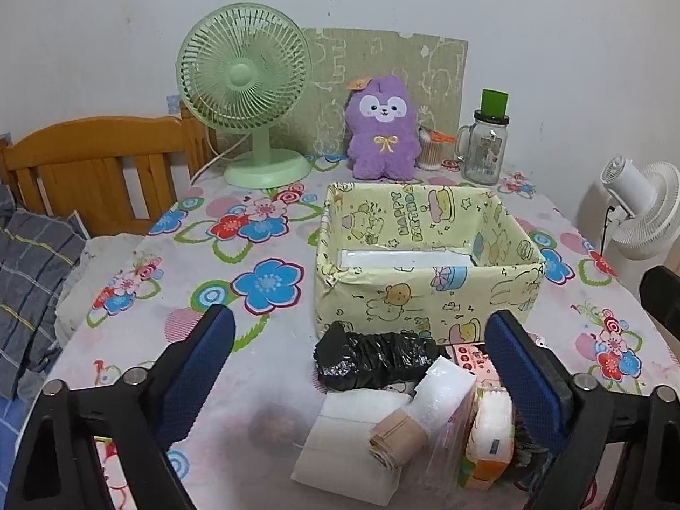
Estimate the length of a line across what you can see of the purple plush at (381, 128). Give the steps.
Real size ~ 12.6 cm
Edges: (351, 131), (415, 126)
Apparent size = sqrt((415 - 351)**2 + (131 - 126)**2) = 64 px
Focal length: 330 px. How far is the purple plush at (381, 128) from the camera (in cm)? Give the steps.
Distance from the camera = focal length * real size / apparent size = 330 * 12.6 / 64 = 65.0 cm
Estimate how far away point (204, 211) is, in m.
0.500
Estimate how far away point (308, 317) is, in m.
0.325
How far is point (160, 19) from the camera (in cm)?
55.8
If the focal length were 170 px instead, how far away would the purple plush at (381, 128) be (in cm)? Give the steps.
Distance from the camera = focal length * real size / apparent size = 170 * 12.6 / 64 = 33.5 cm
